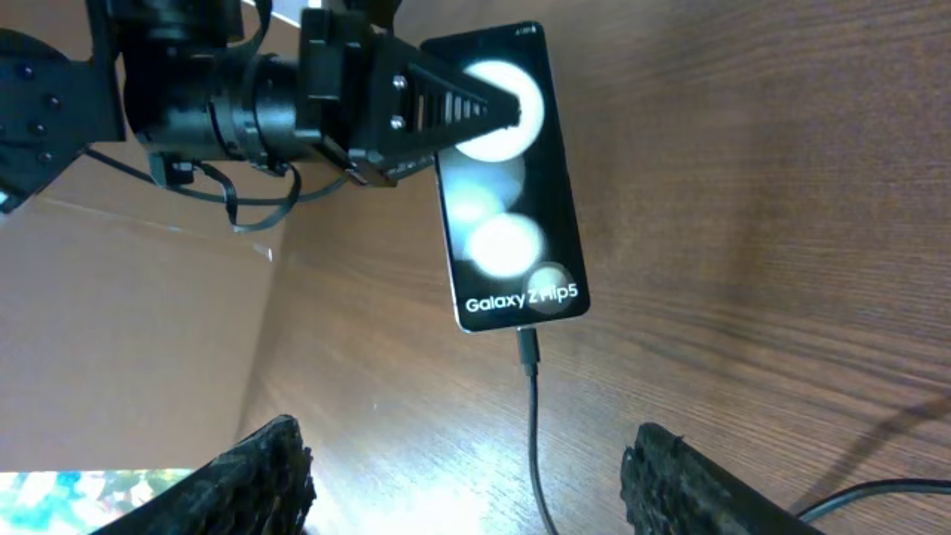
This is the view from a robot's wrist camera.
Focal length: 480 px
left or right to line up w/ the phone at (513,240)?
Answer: Hmm, right.
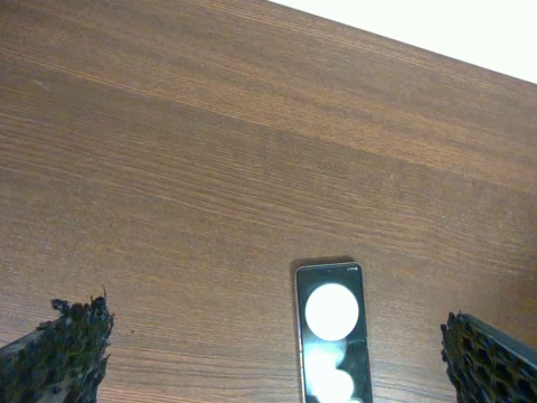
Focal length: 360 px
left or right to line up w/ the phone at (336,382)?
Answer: Hmm, right.
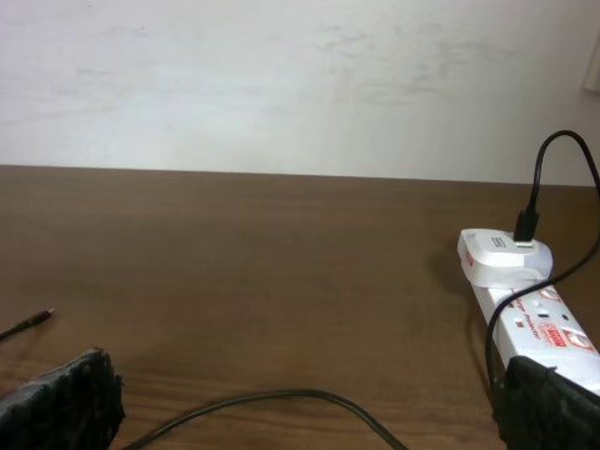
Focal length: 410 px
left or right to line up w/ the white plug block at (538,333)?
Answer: Hmm, right.
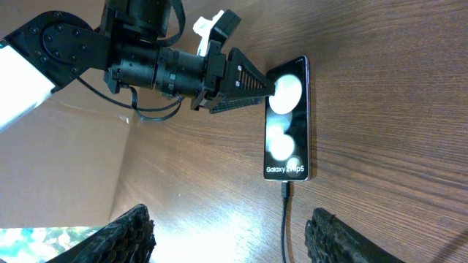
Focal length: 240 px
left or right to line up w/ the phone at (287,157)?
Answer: Hmm, right.
